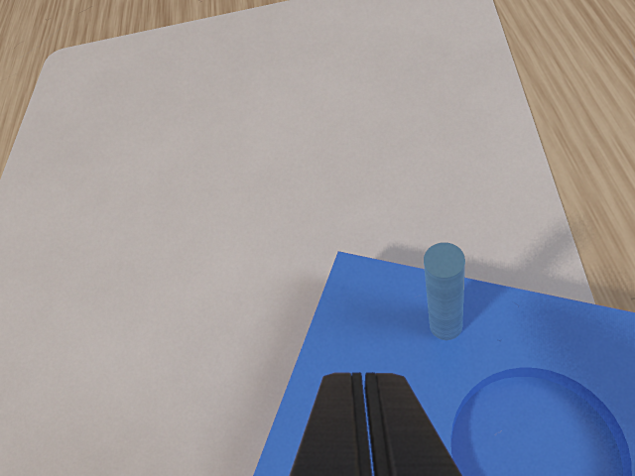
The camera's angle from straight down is 34°.
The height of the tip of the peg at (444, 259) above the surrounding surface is 44 millimetres.
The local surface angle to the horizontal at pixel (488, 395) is 0°.
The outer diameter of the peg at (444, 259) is 11 millimetres.
